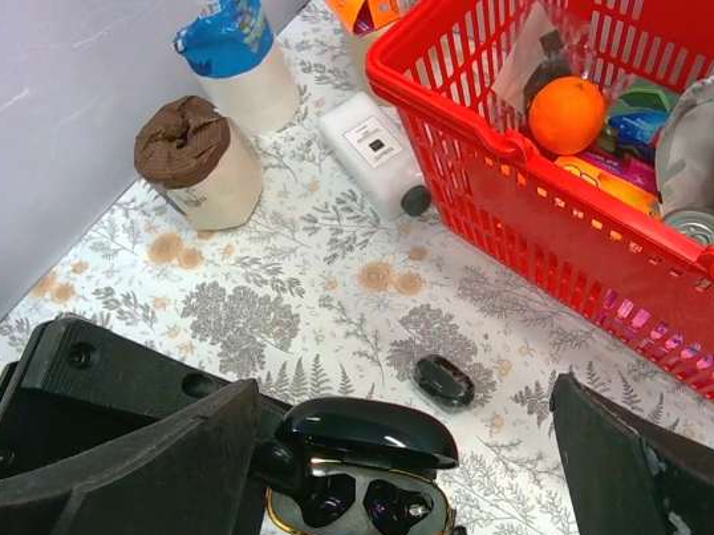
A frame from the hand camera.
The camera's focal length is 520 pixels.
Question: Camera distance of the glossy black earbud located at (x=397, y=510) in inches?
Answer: 5.9in

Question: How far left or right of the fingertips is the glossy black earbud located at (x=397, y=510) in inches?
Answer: 0.1in to the left

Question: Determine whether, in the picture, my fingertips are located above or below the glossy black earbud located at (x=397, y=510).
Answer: above

